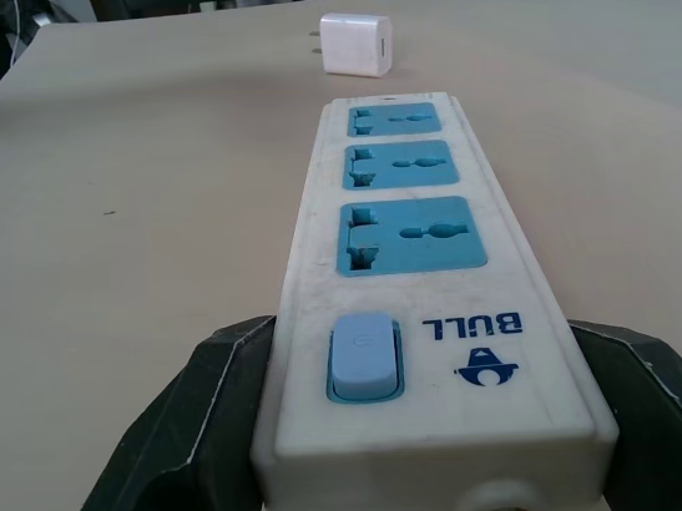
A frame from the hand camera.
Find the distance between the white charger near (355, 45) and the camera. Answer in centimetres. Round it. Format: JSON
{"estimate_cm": 34}
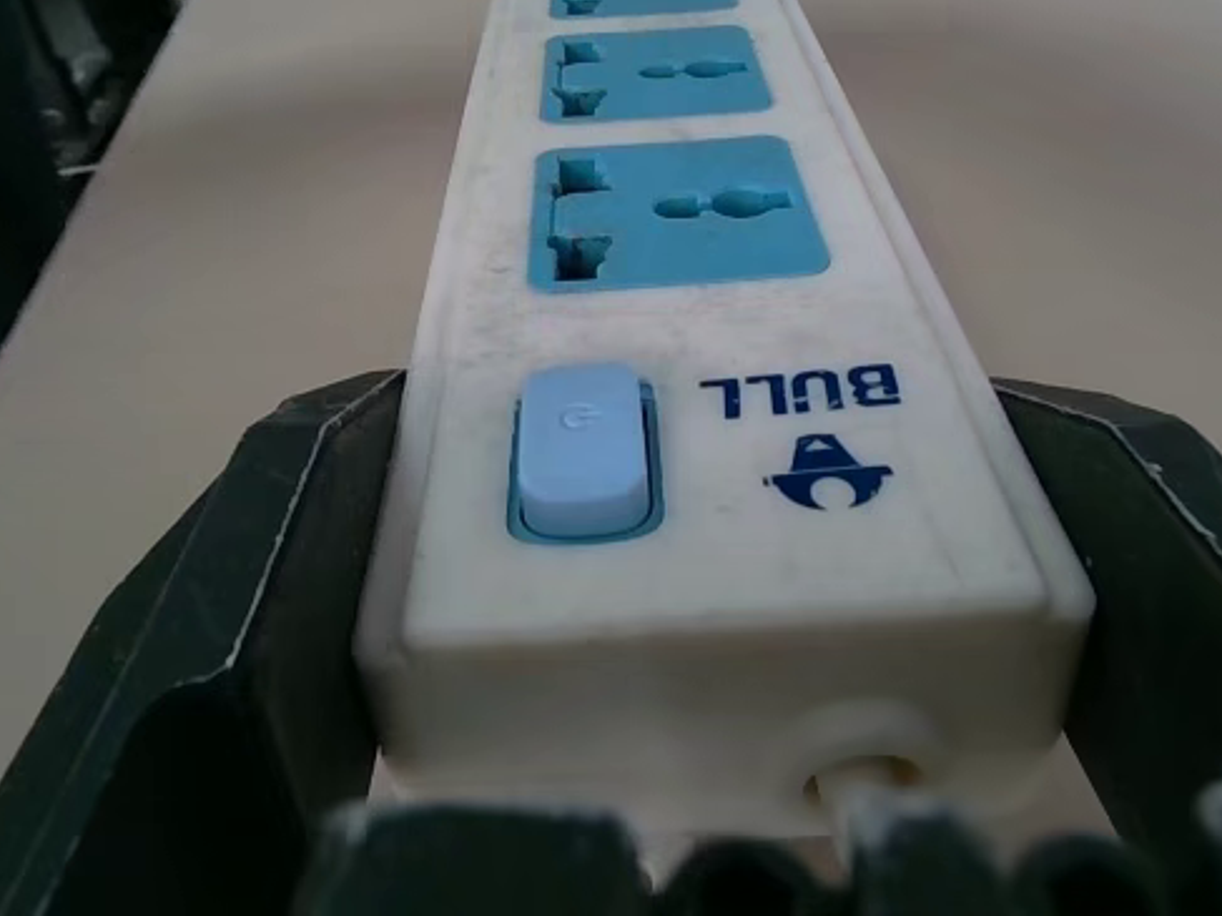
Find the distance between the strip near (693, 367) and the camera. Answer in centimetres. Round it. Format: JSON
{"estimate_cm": 9}
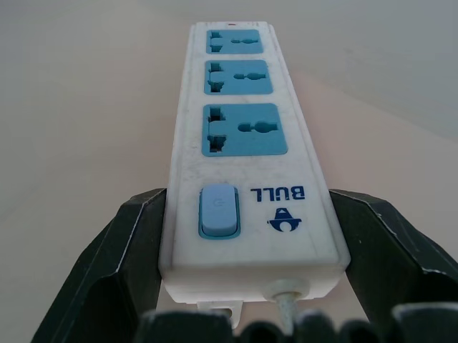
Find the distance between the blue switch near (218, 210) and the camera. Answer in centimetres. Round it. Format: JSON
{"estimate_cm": 8}
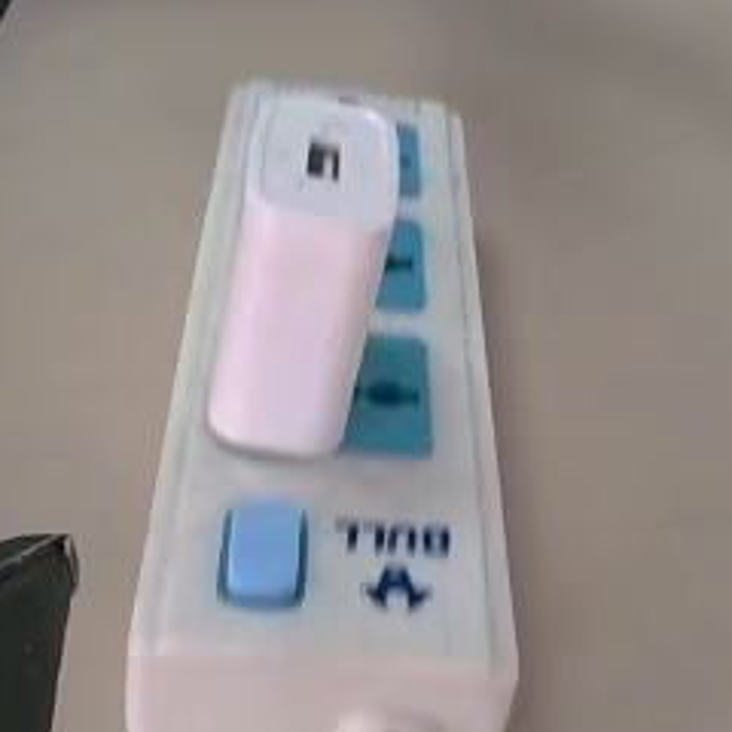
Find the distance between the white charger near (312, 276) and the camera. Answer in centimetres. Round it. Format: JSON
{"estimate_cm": 18}
